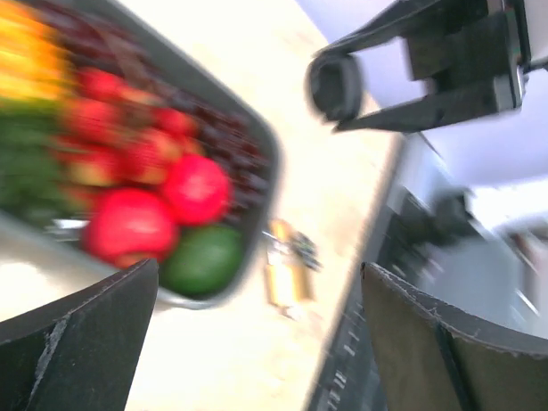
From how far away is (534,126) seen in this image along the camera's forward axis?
28.01 inches

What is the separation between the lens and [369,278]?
132 millimetres

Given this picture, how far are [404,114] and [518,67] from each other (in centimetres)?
7.1

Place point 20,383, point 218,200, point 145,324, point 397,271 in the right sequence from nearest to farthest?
point 20,383 → point 145,324 → point 218,200 → point 397,271

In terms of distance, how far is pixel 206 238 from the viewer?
356mm

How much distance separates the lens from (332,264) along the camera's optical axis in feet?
1.788

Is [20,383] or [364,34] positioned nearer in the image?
[20,383]

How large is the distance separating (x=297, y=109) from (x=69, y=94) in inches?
14.13

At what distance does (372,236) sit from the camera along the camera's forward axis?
623 millimetres

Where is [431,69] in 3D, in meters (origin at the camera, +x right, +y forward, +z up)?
(0.120, 0.263, 0.103)

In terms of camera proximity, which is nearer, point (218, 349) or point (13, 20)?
point (13, 20)

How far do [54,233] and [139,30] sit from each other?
23.4 cm

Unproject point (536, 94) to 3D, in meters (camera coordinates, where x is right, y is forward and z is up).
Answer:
(0.513, 0.670, 0.217)

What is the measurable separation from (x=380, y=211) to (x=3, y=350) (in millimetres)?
646

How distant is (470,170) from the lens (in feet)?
2.775

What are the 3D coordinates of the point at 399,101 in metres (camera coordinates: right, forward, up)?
(0.284, 0.782, 0.235)

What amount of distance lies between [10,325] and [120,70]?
1.133 feet

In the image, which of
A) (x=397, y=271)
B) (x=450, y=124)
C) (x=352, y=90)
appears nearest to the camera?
(x=450, y=124)

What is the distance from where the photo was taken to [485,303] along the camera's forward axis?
0.789 metres

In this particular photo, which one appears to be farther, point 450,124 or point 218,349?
point 218,349

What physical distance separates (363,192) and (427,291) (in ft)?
0.758

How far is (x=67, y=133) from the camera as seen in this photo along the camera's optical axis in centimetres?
30.8

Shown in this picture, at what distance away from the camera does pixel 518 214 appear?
50.2cm
